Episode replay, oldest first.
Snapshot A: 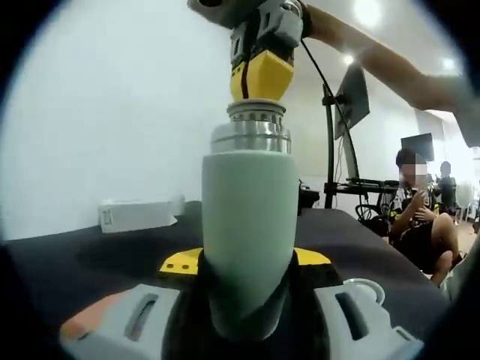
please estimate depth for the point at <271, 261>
about 7.6 centimeters

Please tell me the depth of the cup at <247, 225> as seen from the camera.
about 7.2 centimeters

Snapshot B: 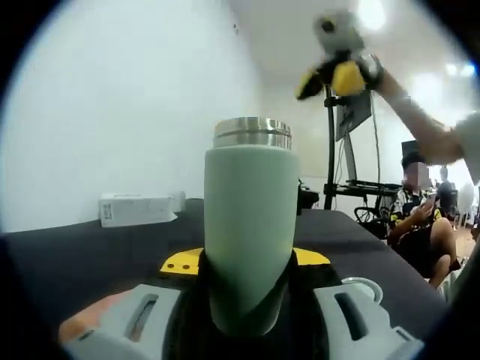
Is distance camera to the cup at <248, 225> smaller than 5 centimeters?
no

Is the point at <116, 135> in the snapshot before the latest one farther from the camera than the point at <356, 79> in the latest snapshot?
yes

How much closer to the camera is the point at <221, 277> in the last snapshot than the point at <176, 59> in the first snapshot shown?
43.4 centimeters

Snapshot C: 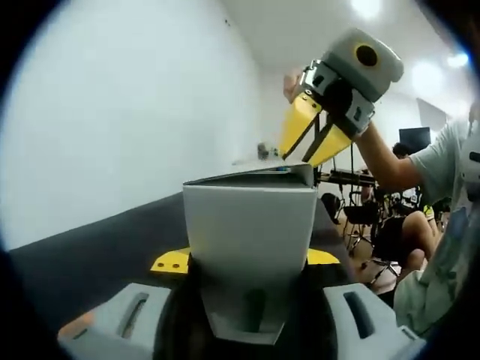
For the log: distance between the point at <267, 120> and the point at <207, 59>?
about 167.4 centimeters

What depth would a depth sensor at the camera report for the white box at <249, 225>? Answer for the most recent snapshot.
about 7.6 centimeters

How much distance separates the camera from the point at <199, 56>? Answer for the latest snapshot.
about 77.8 centimeters

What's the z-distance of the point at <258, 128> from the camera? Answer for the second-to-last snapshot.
about 7.8 centimeters

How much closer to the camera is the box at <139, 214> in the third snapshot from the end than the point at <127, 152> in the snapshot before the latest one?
8.1 centimeters

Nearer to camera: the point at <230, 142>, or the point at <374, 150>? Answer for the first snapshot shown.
the point at <230, 142>

